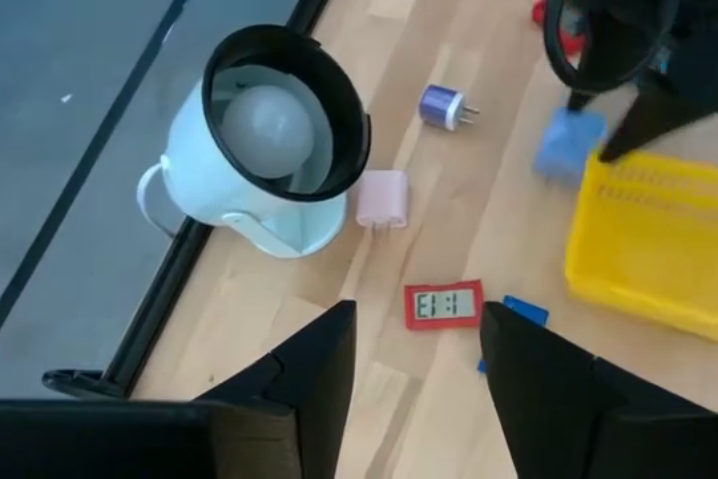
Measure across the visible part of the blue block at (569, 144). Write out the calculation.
Actual size ≈ 6.2 cm
Opposite edges: (553, 178), (586, 112)
Size in pixels = sqrt((586 - 553)^2 + (178 - 112)^2) = 74 px
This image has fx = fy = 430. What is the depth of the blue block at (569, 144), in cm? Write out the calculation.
Depth = focal length * actual size / size in pixels = 430 * 6.2 / 74 = 36.0 cm
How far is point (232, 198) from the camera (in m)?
0.273
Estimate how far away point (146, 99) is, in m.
1.649
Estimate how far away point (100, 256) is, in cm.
146.0
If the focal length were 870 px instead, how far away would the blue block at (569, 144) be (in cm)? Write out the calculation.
Depth = focal length * actual size / size in pixels = 870 * 6.2 / 74 = 72.9 cm
